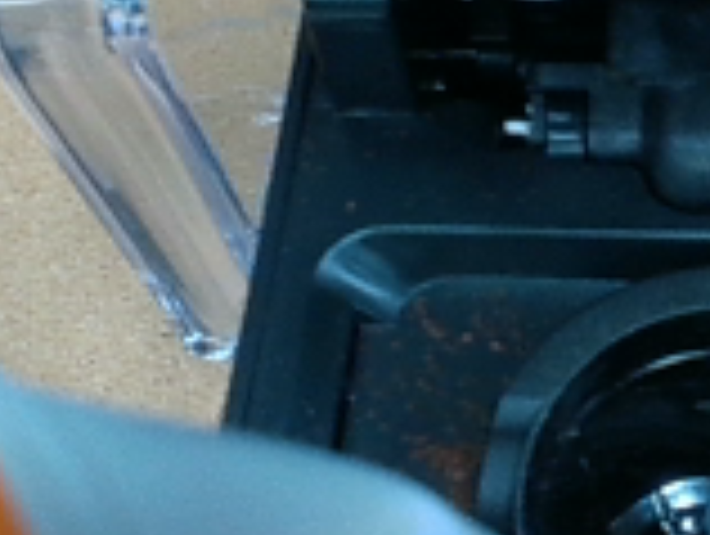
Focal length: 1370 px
Relative to the camera, the spot at pixel (357, 307) sits at a depth of 17.1 cm.
The spot at pixel (65, 325) has a depth from the camera of 49.6 cm.
Taking the spot at pixel (541, 114) as the reference, the spot at pixel (51, 357) is farther away by 31.7 cm.
The distance between the lens and the spot at pixel (559, 415) is 15.7 cm.
